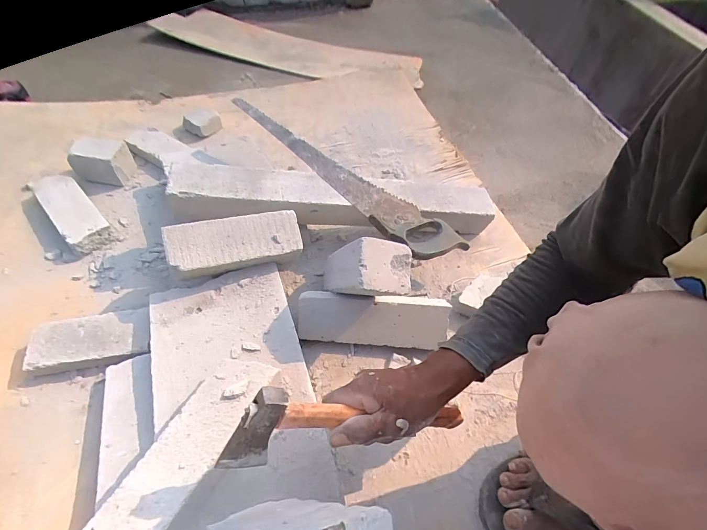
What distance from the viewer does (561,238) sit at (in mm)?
361

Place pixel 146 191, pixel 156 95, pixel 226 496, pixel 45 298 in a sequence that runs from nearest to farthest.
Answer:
pixel 226 496
pixel 45 298
pixel 146 191
pixel 156 95

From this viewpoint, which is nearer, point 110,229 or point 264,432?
point 264,432

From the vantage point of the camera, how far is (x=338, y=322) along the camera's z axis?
55.5 centimetres

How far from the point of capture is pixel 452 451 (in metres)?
0.49

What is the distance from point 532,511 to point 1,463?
70.5cm

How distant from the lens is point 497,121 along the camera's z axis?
1112 millimetres

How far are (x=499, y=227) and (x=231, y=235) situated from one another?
56.5 cm

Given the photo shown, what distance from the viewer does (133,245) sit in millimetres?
702

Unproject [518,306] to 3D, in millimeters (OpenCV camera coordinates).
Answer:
(172, 43, 361)

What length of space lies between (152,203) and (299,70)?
0.77 metres

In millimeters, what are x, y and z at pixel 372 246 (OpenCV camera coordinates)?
(24, -24, 441)

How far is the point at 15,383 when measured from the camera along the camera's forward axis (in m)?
0.53

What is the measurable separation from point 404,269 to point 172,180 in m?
0.41

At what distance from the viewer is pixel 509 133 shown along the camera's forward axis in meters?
1.09

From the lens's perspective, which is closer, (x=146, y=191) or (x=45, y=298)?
(x=45, y=298)

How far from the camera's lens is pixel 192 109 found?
1019 millimetres

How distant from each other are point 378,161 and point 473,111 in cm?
46.4

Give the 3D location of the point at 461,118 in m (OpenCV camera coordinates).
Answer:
(0.341, -0.464, 1.088)

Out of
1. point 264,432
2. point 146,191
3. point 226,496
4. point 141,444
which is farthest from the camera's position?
point 146,191

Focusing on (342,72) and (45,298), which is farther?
(342,72)

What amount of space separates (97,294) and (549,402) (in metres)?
0.73

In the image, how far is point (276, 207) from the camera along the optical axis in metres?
0.60
